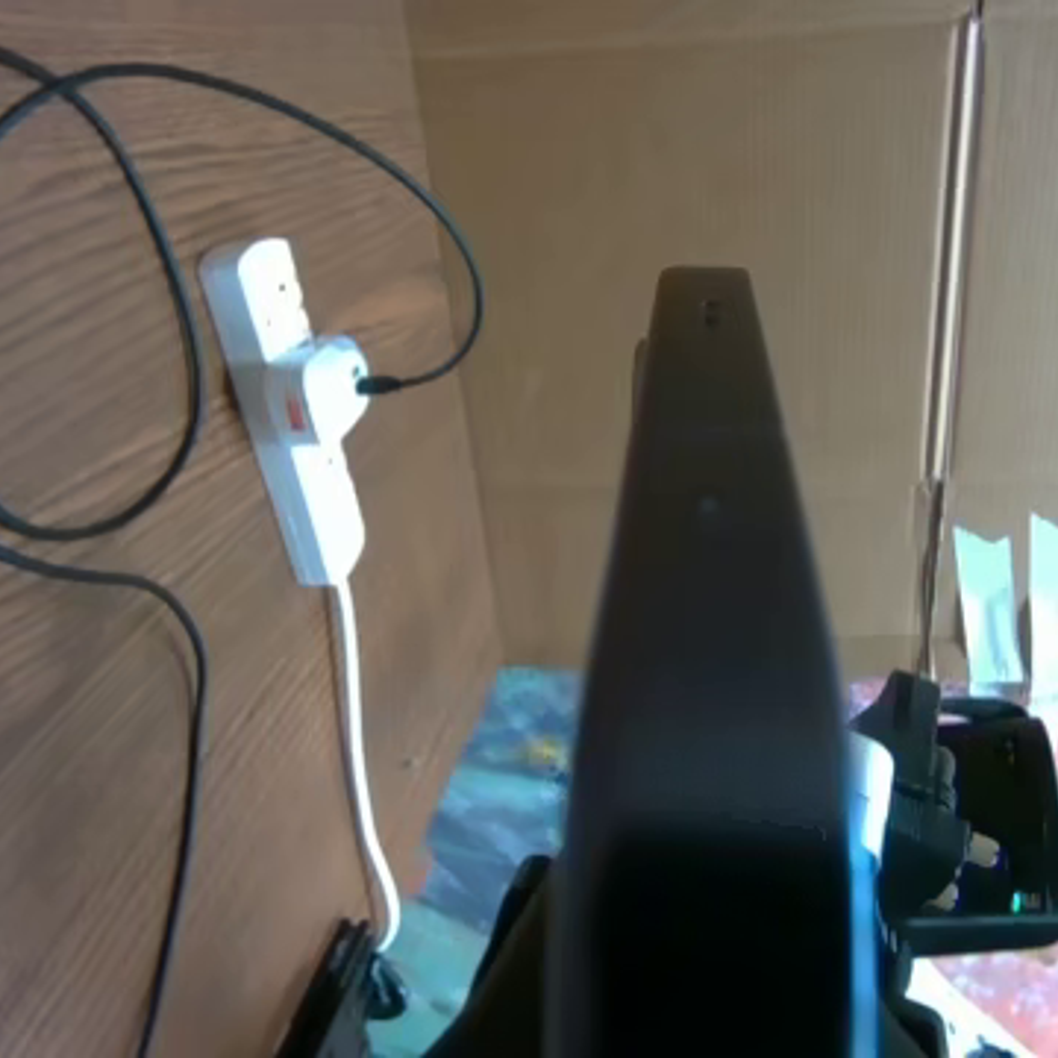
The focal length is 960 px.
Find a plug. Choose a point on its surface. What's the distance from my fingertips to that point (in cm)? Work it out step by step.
Where the fingertips would meet: at (630, 868), depth ≈ 9.5 cm
Plug: at (295, 368), depth ≈ 49.5 cm
Ahead = object depth - fingertip depth = 49.5 - 9.5 = 40.0 cm
Right of the fingertips ≈ -17.8 cm
Down from the fingertips ≈ -11.8 cm
Straight-line distance = sqrt(ahead^2 + right^2 + down^2) = sqrt(40.0^2 + (-17.8)^2 + (-11.8)^2) = 45.3 cm
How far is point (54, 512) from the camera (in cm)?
38.6
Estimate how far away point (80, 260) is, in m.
0.401
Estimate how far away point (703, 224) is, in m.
0.792
